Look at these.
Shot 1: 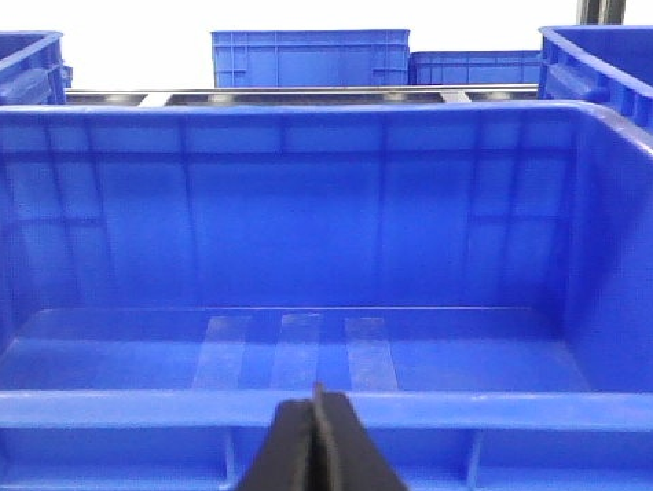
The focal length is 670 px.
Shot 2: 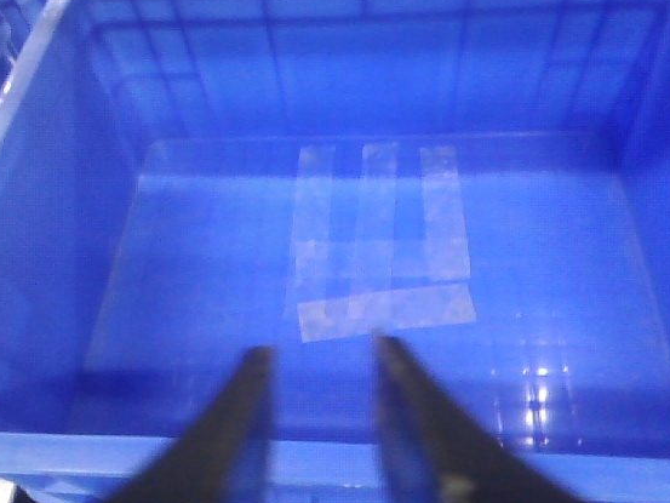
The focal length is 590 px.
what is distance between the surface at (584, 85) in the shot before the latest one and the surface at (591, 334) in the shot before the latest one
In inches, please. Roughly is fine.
about 10 inches
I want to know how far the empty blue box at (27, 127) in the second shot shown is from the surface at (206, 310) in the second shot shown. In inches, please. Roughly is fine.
about 7 inches
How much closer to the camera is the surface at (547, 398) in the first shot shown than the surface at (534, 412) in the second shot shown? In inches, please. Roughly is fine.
7 inches
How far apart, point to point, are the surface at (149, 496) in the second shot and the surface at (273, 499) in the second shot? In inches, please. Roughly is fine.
about 9 inches
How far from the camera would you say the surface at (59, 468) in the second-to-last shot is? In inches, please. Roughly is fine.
about 7 inches
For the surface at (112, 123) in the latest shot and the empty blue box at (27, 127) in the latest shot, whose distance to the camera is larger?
the surface at (112, 123) in the latest shot
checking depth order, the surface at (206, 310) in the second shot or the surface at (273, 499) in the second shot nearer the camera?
the surface at (273, 499) in the second shot
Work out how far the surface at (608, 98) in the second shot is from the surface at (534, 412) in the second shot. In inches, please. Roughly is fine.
about 9 inches
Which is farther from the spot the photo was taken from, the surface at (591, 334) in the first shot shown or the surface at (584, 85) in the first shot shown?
the surface at (584, 85) in the first shot shown
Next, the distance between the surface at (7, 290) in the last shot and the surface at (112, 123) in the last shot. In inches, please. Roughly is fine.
about 7 inches
